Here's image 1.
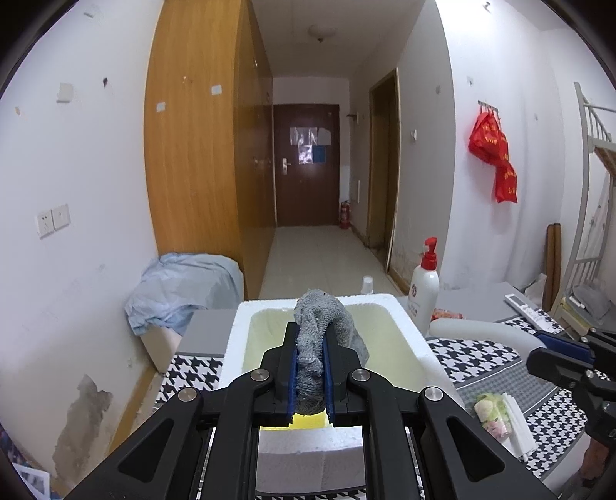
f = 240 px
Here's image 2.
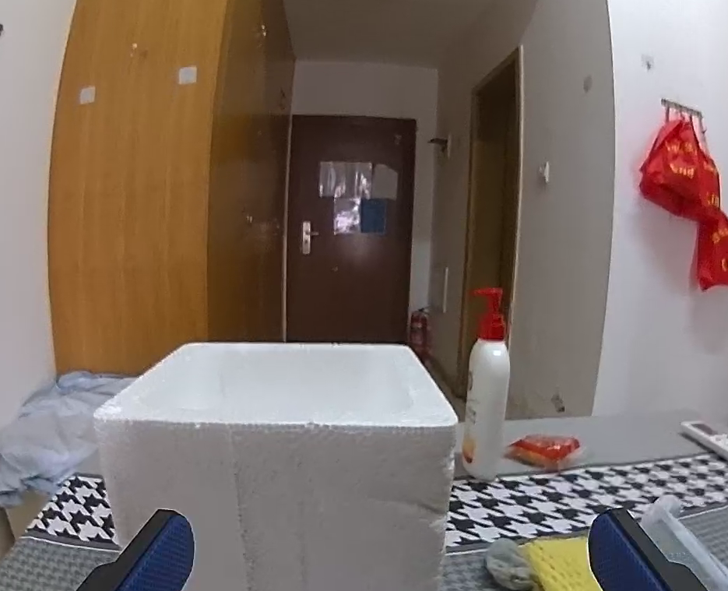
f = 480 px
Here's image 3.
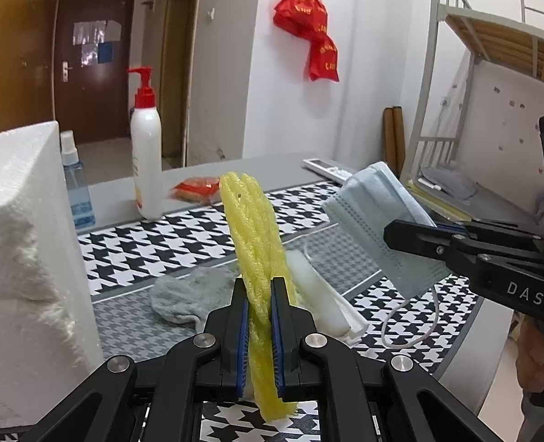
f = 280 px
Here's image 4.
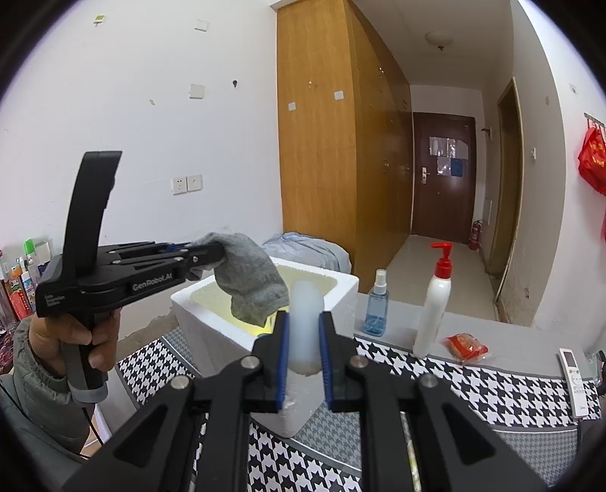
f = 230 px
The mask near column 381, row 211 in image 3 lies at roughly 16.7 cm from the camera.
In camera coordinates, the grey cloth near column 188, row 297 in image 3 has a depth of 23.4 cm.
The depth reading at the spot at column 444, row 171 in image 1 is 123.3 cm.
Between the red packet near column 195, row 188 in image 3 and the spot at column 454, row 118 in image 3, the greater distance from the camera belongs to the spot at column 454, row 118 in image 3.
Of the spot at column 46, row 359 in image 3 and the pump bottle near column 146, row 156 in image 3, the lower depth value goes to the spot at column 46, row 359 in image 3.
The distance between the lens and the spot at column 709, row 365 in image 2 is 147.2 cm.
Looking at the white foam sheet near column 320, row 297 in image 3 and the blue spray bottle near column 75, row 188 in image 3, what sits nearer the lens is the white foam sheet.
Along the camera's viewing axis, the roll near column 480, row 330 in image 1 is 11.9 cm out.
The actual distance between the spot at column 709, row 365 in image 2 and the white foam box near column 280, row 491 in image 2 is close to 186.0 cm.
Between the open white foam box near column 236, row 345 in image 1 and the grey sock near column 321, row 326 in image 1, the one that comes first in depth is the grey sock.
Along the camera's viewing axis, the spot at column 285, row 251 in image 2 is 394.4 cm out.
